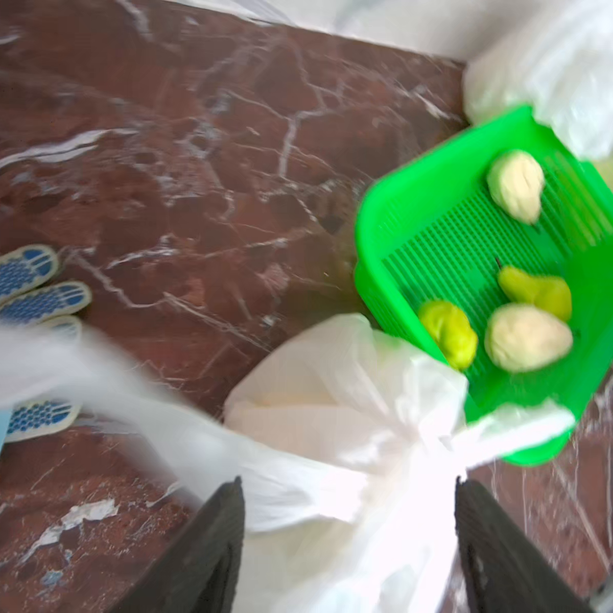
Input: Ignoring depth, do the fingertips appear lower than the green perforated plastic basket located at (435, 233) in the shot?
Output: Yes.
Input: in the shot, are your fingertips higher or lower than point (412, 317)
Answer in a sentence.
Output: The fingertips are lower in the shot.
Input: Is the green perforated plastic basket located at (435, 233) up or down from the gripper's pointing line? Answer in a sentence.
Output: In the tool frame, pointing straight at the green perforated plastic basket located at (435, 233) requires the gripper to move down.
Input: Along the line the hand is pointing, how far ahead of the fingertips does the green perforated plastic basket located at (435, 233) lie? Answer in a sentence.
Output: For the fingertips to be even with the green perforated plastic basket located at (435, 233), the arm must advance 36.6 cm.
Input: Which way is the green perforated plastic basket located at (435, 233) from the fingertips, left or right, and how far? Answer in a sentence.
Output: The TCP must translate sideways to align with the green perforated plastic basket located at (435, 233), by 10.9 cm to the right.
